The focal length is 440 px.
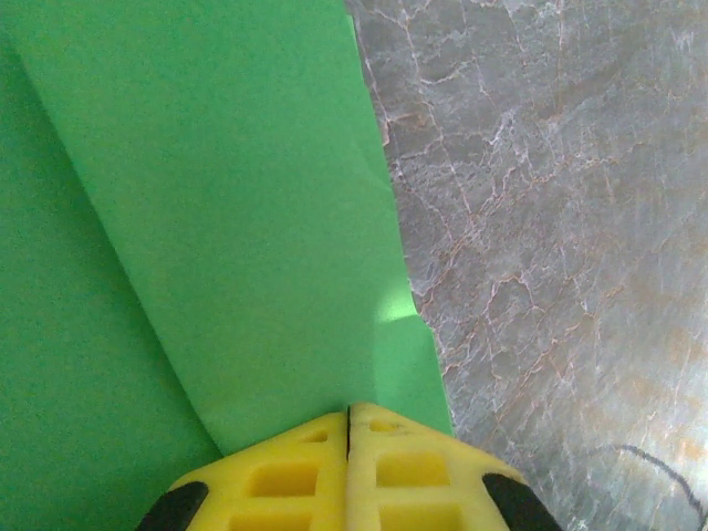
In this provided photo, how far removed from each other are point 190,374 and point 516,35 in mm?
123

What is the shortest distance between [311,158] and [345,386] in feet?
0.153

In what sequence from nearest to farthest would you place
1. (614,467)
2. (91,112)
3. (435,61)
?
(91,112), (435,61), (614,467)

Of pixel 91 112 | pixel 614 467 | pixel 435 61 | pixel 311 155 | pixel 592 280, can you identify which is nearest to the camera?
pixel 91 112

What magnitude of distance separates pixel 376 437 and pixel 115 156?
0.060 meters

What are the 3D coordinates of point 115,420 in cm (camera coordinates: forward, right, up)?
(6.5, -3.5, -2.3)

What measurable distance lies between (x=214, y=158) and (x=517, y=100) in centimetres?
9.6

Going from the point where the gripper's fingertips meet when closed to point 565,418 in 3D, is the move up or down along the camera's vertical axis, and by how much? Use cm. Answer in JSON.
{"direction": "down", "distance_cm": 2.3}

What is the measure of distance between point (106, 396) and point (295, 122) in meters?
0.053

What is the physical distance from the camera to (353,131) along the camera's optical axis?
8.5 centimetres

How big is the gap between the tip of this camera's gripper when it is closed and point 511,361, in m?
0.065

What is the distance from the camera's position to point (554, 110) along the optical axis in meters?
0.140

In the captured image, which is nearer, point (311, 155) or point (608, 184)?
point (311, 155)

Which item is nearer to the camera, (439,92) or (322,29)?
(322,29)

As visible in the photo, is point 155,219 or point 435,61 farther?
point 435,61

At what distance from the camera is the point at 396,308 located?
9.9 centimetres

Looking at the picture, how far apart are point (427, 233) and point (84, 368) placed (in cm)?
7.6

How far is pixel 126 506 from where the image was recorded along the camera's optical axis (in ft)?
0.222

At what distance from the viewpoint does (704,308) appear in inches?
11.01

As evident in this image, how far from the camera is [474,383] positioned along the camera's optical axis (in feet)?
0.407

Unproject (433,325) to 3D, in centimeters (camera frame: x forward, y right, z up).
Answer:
(11.0, 2.1, -1.5)

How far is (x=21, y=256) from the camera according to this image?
0.183 ft

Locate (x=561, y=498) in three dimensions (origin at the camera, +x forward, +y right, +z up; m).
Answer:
(0.167, 0.083, -0.090)

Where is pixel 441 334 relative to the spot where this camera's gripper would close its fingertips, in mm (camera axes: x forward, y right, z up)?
(20, 23, 17)

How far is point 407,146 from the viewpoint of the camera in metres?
0.100

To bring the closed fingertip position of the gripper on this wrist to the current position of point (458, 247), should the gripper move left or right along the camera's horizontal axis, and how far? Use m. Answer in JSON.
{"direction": "right", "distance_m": 0.028}

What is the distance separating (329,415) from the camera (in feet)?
0.277
